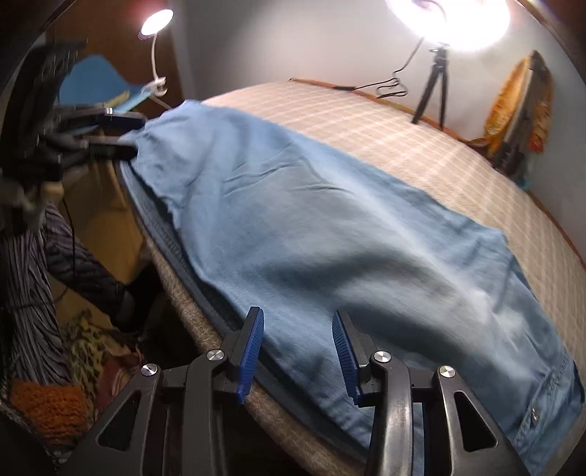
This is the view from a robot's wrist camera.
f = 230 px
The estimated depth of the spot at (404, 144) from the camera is 0.302 meters.
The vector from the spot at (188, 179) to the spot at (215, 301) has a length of 0.158 meters.
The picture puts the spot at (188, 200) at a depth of 0.207 meters.
